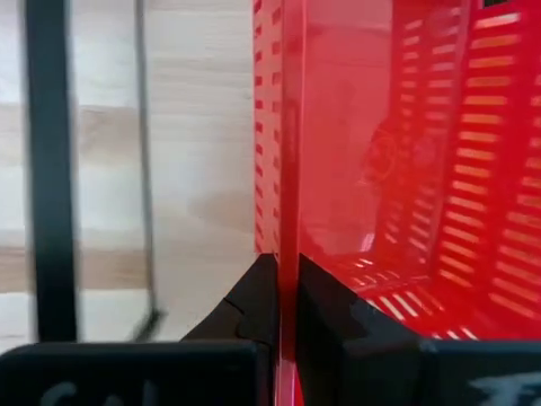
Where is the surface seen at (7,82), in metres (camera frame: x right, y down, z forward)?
(-0.182, -0.083, 0.239)

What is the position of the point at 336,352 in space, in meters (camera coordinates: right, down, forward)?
(0.011, 0.025, 0.061)

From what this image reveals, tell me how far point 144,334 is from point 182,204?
0.106 metres

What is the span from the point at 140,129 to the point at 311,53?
0.498ft

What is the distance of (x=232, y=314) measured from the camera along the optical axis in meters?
0.068

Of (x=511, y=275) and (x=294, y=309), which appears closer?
(x=294, y=309)

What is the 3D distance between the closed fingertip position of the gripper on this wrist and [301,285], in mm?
26

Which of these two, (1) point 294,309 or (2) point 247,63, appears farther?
(2) point 247,63

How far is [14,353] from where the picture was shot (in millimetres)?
34

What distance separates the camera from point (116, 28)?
256mm

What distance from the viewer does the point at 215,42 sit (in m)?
0.236

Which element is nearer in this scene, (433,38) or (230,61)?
(433,38)

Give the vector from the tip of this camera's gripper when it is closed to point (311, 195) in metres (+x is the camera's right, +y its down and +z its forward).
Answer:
(0.016, -0.024, 0.062)

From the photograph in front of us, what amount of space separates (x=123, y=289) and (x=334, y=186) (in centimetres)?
17.3

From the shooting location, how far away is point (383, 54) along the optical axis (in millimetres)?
168

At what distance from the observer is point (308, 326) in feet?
0.253

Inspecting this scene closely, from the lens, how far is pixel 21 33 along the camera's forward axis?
241 mm

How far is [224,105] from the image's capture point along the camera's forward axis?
235 millimetres

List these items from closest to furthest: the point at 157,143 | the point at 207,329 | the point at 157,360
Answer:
1. the point at 157,360
2. the point at 207,329
3. the point at 157,143

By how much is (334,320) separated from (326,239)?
0.379 feet

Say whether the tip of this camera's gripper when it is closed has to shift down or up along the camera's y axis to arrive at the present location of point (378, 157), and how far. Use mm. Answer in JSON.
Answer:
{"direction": "up", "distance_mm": 42}

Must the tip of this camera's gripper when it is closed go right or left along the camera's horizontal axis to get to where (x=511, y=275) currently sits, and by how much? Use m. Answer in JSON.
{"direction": "right", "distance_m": 0.093}

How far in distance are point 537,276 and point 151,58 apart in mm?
226

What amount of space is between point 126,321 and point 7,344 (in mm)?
81

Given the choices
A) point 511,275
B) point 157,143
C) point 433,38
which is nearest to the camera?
point 511,275

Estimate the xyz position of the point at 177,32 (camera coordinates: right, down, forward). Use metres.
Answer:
(-0.060, -0.109, 0.230)

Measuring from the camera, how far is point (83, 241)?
0.250 metres
